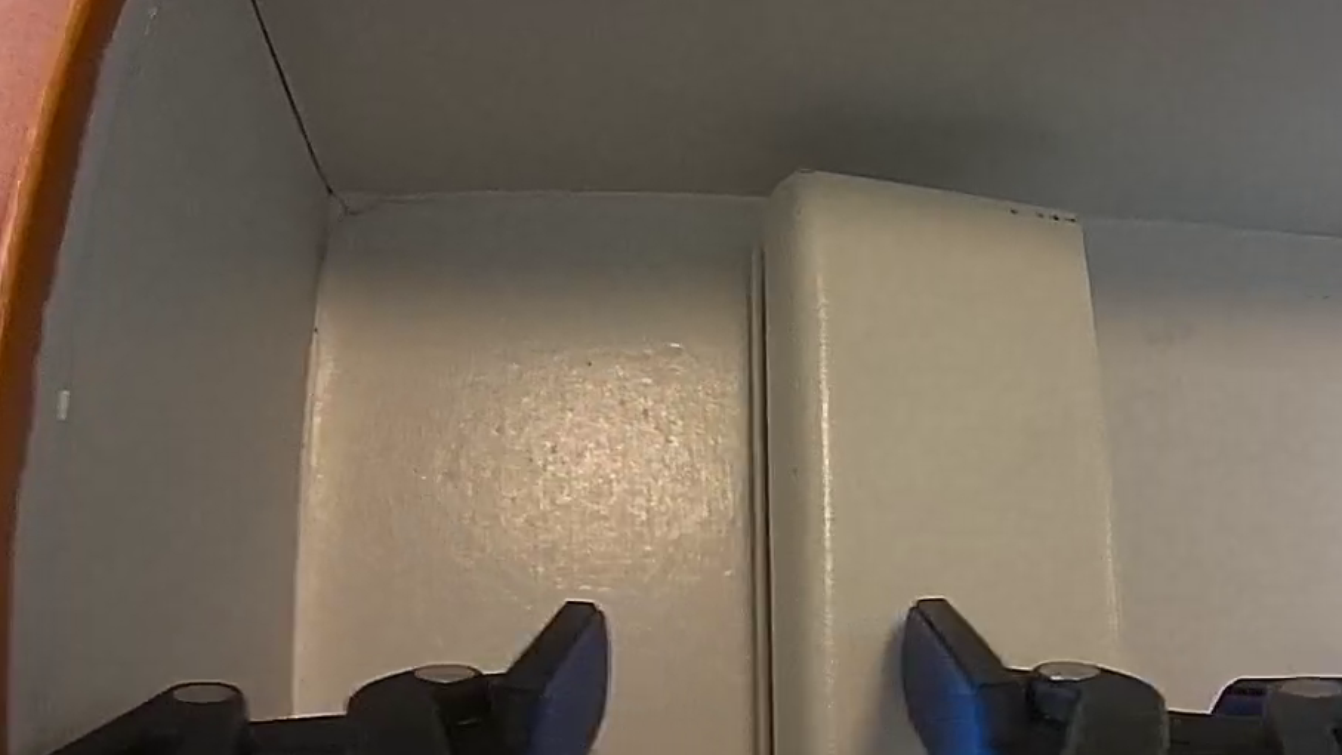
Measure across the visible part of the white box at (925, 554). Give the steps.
Actual size ≈ 5.6 cm
Edges: (769, 558), (1112, 551)
Size in the image = √((1112 - 769)² + (558 - 551)²) = 343 px
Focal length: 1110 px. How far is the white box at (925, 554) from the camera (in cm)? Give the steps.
Depth = focal length · actual size / size in the image = 1110 · 5.6 / 343 = 18.1 cm
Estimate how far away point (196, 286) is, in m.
0.128
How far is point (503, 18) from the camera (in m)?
0.158
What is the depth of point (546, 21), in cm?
16.0
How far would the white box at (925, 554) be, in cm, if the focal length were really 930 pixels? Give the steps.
Depth = focal length · actual size / size in the image = 930 · 5.6 / 343 = 15.2 cm
